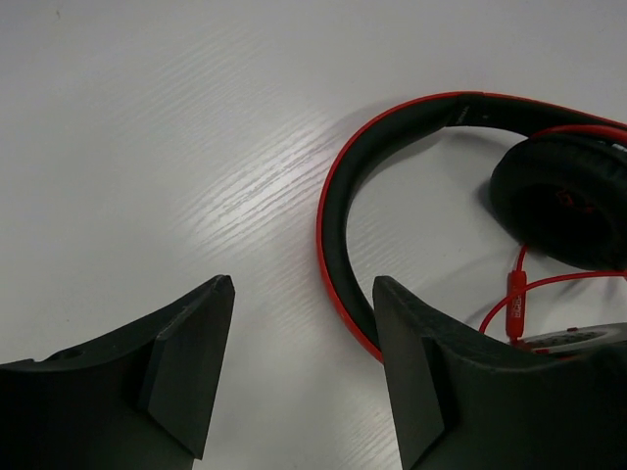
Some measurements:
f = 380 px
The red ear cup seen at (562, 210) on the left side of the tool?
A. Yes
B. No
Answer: B.
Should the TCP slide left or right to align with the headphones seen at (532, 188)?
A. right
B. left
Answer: A.
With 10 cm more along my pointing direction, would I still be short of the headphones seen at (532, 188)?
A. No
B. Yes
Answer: A.
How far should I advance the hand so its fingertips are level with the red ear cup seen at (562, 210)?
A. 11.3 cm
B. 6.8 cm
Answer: B.
